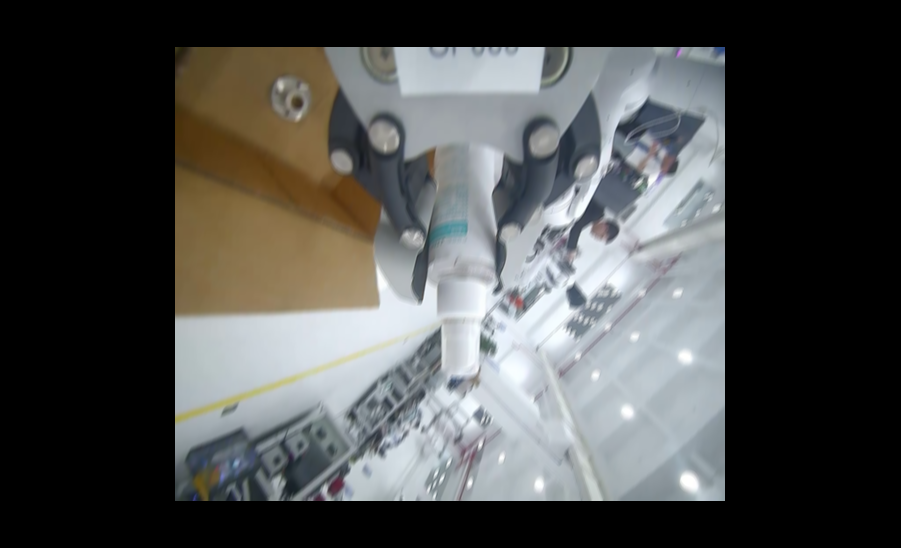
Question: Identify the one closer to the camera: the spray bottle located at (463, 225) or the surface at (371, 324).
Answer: spray bottle located at (463, 225)

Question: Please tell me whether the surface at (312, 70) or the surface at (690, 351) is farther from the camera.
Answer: surface at (690, 351)

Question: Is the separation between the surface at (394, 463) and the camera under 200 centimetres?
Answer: No.

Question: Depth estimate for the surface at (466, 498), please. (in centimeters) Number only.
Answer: 534

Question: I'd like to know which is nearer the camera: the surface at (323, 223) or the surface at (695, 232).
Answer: surface at (323, 223)

